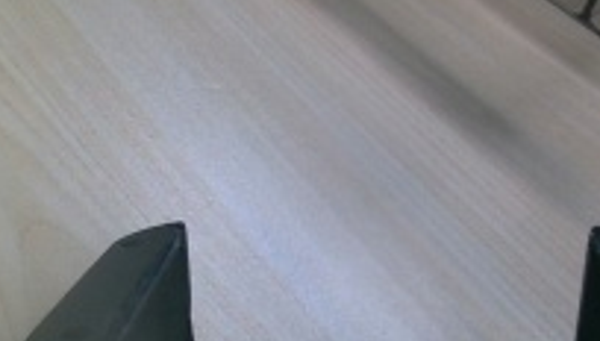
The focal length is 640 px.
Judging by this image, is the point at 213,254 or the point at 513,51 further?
the point at 513,51

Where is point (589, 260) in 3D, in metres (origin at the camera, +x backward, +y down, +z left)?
(-0.091, 0.013, -0.043)

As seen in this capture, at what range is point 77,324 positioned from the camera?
0.068 meters

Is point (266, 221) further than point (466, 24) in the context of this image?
No

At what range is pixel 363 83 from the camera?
165mm

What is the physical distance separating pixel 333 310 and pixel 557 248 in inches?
1.99

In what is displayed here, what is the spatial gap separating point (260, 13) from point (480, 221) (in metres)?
0.085

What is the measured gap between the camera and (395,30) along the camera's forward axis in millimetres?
175

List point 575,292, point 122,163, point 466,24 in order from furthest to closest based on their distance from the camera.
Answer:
1. point 466,24
2. point 122,163
3. point 575,292

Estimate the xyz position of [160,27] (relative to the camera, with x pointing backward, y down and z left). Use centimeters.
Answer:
(-17.9, -3.8, 3.8)

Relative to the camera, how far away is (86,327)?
0.222ft

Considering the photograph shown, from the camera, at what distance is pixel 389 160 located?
0.494ft

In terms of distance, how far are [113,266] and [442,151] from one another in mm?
92

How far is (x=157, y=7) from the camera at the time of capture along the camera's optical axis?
18.4cm

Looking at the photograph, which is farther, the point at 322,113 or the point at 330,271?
the point at 322,113

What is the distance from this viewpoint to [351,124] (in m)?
0.157

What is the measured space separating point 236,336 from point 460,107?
0.258 feet

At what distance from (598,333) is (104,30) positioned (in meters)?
0.145

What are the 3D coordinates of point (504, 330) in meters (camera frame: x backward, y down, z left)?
(-0.125, 0.032, -0.041)

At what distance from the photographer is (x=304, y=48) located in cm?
17.3

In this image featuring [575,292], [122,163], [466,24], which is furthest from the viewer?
[466,24]

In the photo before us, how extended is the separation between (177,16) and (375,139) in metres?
0.068

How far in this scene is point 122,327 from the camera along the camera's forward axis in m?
0.068
